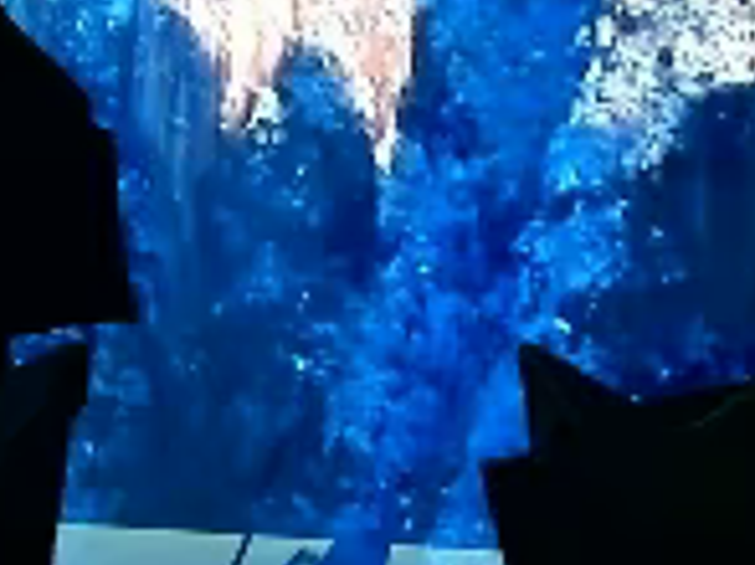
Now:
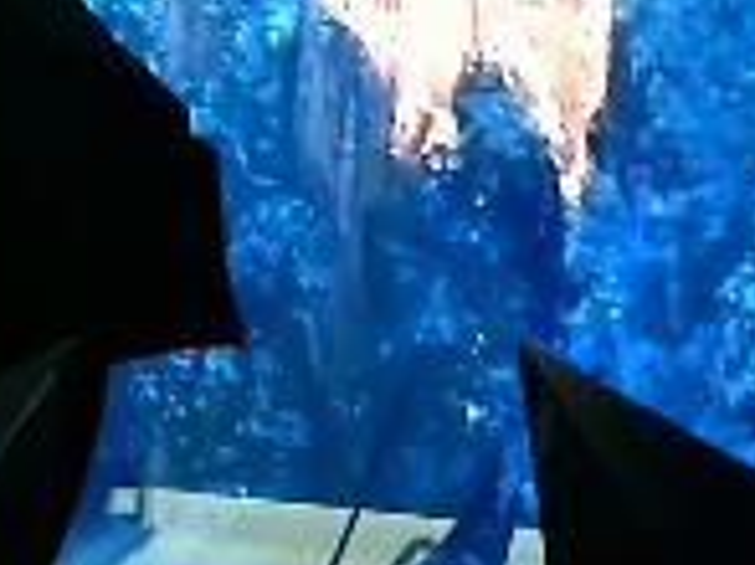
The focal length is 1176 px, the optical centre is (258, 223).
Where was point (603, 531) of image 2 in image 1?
on the gripper
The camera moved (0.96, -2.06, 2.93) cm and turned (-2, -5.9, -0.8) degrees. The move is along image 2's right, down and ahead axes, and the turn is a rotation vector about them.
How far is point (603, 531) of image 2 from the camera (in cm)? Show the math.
In image 1: it moves with the camera, so can't triangulate
Depth by eye ≈ 13.7 cm
